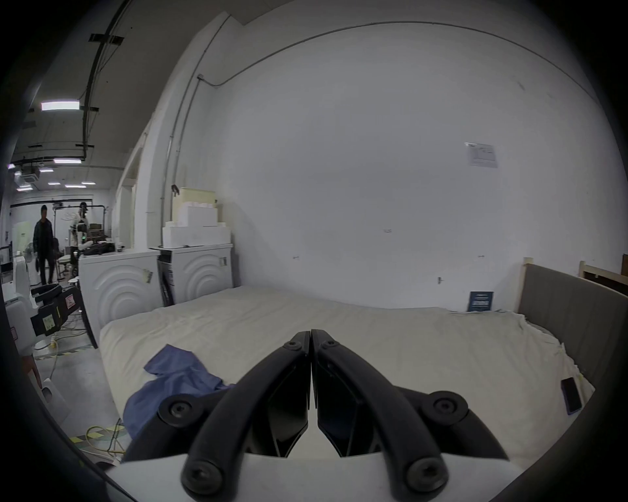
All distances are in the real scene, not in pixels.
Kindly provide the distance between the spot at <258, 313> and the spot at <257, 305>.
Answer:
0.115 m
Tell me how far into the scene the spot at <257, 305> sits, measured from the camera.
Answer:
1.042 m
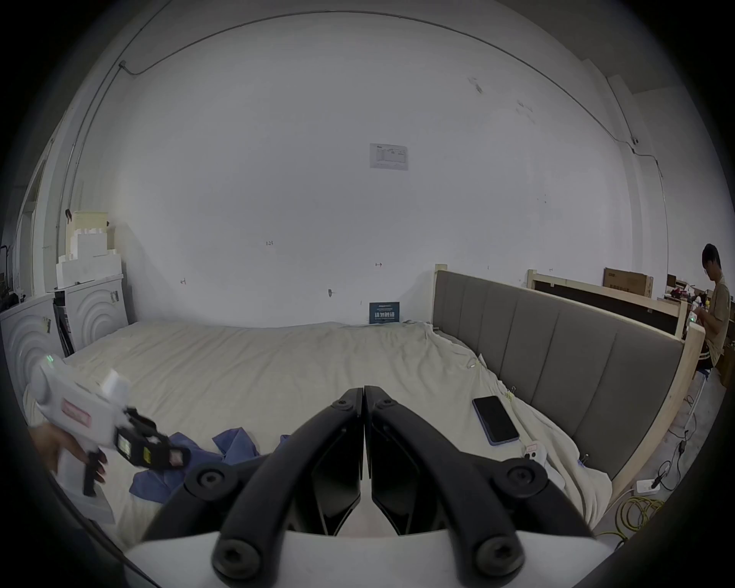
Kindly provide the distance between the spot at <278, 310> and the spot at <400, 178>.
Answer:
1.029 m
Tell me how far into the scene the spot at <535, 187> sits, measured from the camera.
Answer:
1.231 m
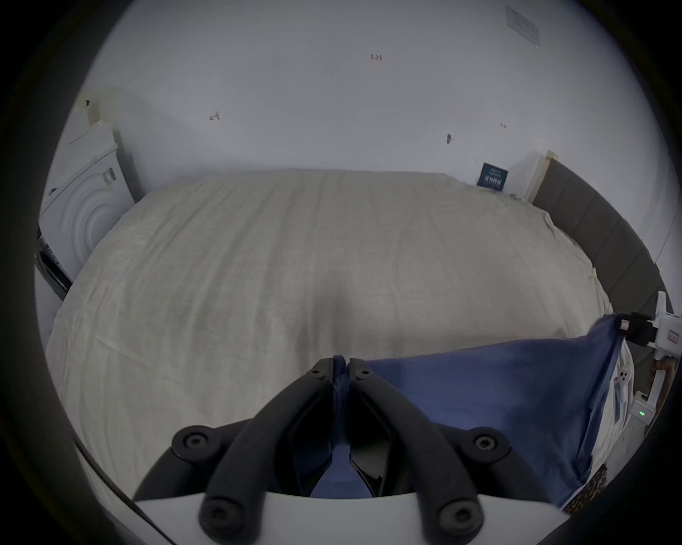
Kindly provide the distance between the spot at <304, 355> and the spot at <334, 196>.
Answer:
0.436 m
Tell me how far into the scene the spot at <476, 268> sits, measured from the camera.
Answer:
0.366 m
